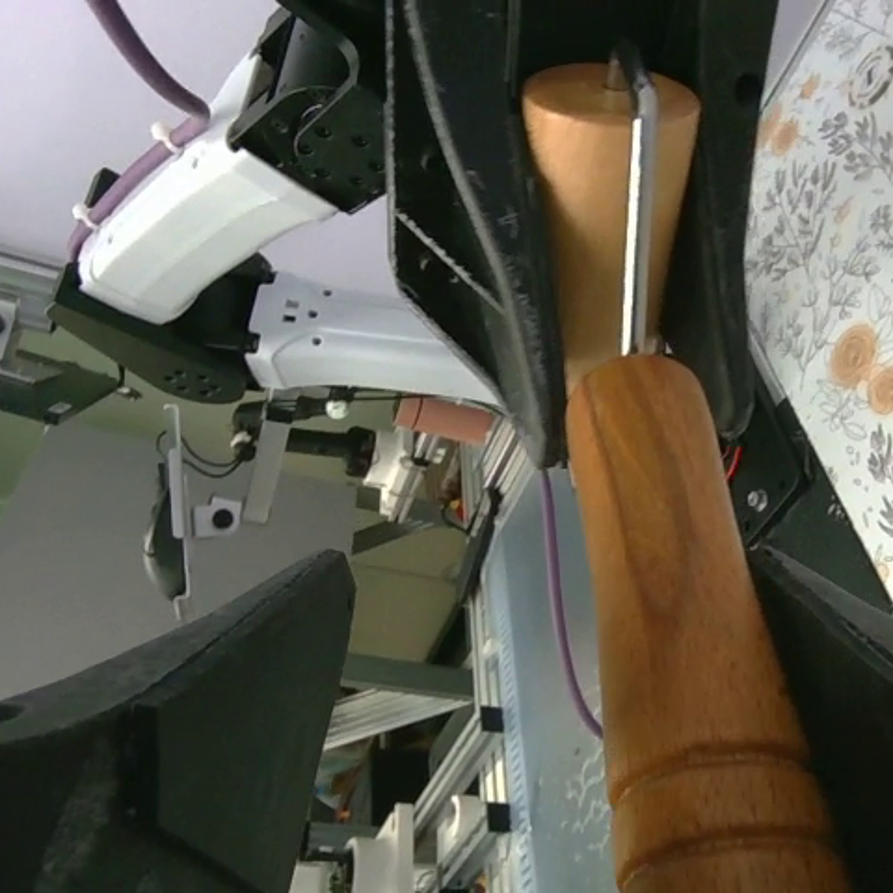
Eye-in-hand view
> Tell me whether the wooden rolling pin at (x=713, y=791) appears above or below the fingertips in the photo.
The wooden rolling pin at (x=713, y=791) appears below the fingertips in the photo.
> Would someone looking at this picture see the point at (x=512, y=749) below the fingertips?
Yes.
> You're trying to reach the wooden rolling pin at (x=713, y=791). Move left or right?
For the wooden rolling pin at (x=713, y=791), it's right.
